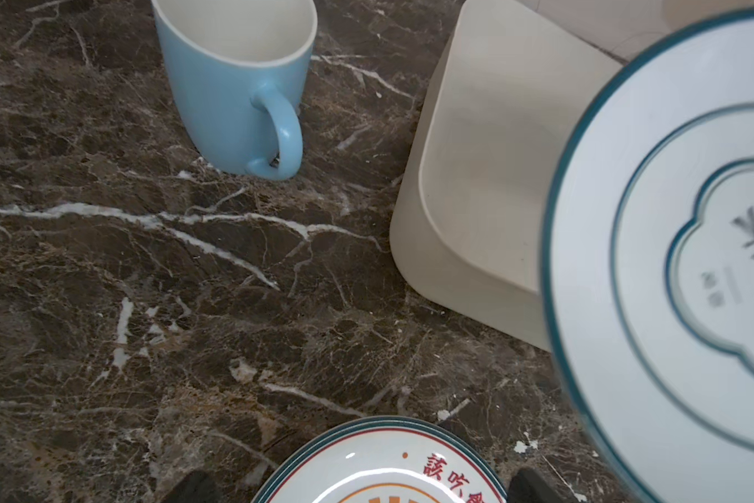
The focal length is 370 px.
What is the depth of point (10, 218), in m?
0.222
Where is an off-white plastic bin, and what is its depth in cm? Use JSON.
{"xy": [517, 80], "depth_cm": 36.8}
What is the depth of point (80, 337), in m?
0.213
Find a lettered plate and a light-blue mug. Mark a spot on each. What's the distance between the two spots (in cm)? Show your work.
Lettered plate: at (720, 258), depth ≈ 13.4 cm
Light-blue mug: at (232, 4), depth ≈ 22.7 cm
Offset across the image ≈ 25.5 cm
Depth offset = 22.7 − 13.4 = 9.3 cm
Straight-line distance = √(offset across the image² + depth offset²) = √(25.5² + 9.3²) = 27.1 cm
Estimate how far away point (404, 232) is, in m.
0.229
